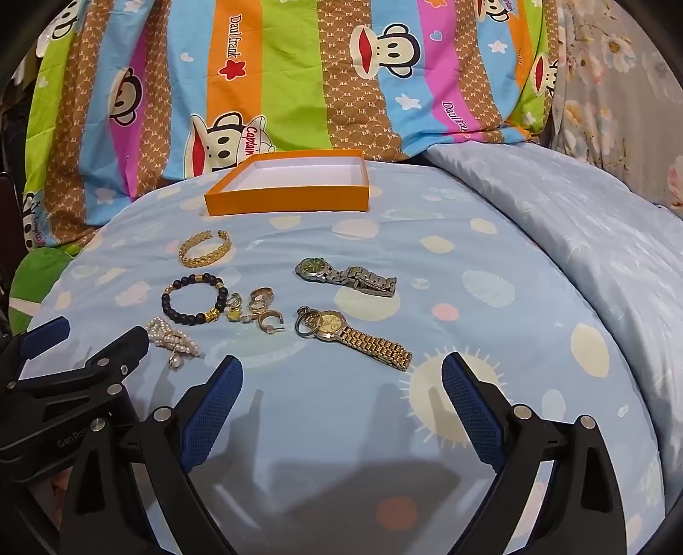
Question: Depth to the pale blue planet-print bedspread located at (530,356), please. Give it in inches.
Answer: The camera is 5.8 in from the pale blue planet-print bedspread located at (530,356).

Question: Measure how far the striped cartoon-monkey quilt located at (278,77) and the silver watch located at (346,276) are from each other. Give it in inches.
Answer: Best guess: 22.7 in.

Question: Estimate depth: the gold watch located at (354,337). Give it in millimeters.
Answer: Around 164 mm.

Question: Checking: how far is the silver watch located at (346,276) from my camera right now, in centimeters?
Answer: Depth: 20.4 cm.

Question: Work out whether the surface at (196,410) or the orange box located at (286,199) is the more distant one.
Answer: Probably the orange box located at (286,199).

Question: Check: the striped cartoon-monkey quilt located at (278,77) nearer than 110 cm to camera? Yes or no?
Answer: Yes

